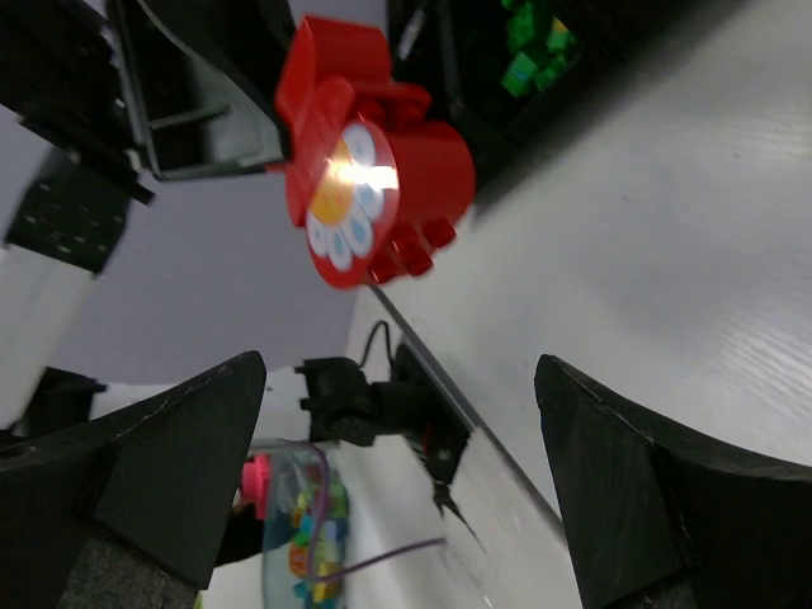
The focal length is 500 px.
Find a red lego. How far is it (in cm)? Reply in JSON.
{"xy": [378, 176], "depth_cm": 15.0}
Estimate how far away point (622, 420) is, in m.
0.092
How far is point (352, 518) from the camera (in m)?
0.835
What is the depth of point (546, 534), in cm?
39.1
